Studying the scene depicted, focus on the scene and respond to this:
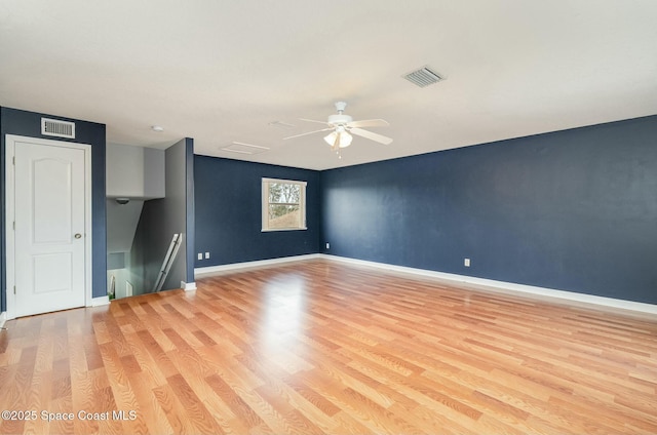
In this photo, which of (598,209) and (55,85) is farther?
(598,209)

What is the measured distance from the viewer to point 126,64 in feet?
8.05

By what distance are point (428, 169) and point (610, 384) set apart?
14.6 ft

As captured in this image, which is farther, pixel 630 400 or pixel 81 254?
pixel 81 254

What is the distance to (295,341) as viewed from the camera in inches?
114

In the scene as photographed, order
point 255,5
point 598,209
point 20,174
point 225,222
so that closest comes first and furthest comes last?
point 255,5
point 20,174
point 598,209
point 225,222

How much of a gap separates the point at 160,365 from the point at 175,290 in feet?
8.71

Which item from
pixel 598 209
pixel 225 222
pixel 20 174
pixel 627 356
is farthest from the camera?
pixel 225 222

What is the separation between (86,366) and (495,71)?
422cm

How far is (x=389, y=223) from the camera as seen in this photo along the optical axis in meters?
6.69

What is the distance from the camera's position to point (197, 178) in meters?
6.14

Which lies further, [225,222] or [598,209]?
[225,222]

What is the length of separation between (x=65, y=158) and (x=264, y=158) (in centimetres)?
344

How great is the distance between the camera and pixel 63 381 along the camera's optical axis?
216 cm

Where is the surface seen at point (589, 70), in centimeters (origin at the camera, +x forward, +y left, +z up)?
(257, -228, 129)

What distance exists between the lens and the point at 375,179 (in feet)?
23.0

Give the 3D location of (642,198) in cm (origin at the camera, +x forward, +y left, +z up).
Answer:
(385, -409, 25)

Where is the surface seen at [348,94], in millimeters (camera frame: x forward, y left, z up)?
(3055, -207, 1271)

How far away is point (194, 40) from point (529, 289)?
18.0 feet

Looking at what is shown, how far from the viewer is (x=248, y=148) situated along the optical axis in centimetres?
557

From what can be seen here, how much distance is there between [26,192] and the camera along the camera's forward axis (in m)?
3.56

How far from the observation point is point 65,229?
149 inches

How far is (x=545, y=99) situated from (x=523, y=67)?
3.26 feet
